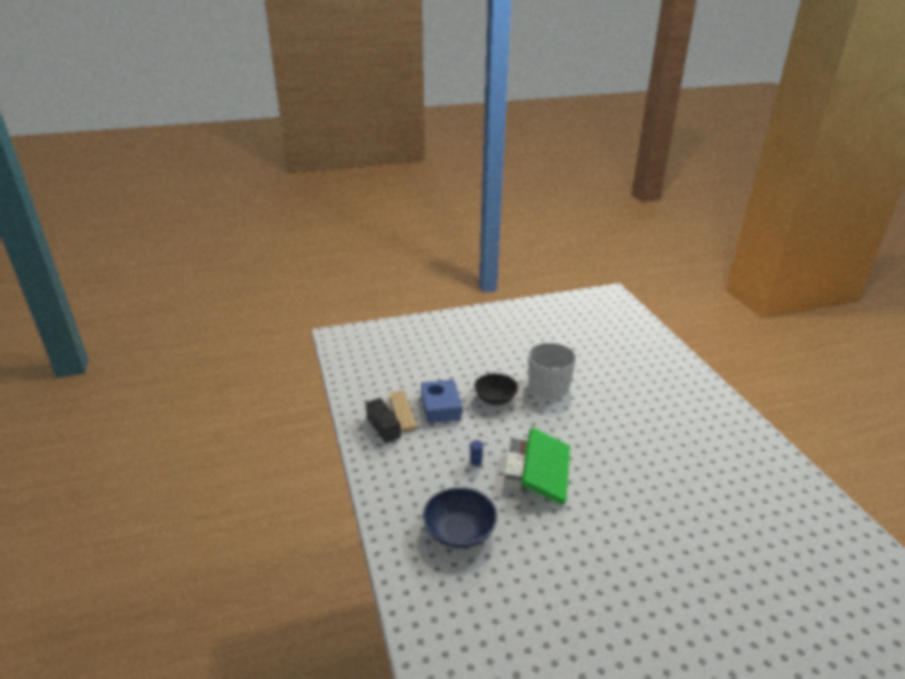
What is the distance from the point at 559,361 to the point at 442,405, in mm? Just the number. 252
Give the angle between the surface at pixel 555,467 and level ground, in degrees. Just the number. 25
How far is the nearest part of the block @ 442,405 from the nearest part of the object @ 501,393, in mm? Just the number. 29
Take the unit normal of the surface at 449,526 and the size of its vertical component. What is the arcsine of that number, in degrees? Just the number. 88
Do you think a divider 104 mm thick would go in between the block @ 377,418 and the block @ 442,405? No.
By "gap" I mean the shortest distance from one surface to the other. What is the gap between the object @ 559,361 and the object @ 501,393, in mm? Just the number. 28
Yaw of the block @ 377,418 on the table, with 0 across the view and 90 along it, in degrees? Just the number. 60
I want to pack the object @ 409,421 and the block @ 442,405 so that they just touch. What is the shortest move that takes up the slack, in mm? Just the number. 21
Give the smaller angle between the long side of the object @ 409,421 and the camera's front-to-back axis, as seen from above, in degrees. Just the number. 15
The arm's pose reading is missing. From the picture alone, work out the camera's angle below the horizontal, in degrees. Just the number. 33
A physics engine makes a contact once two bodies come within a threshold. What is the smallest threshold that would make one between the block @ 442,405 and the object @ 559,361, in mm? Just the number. 134
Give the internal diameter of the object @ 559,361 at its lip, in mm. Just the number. 83
